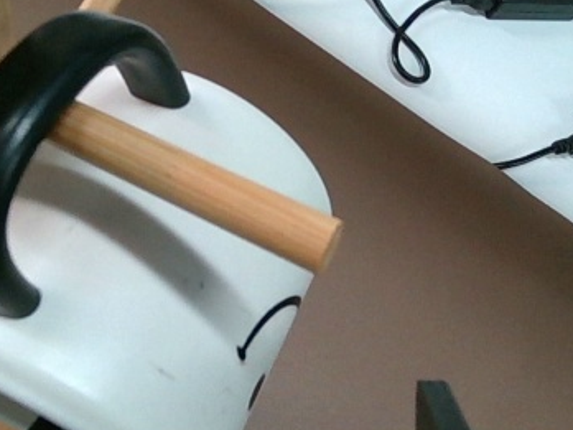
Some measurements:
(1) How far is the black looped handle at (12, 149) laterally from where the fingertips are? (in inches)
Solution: left by 1.4 in
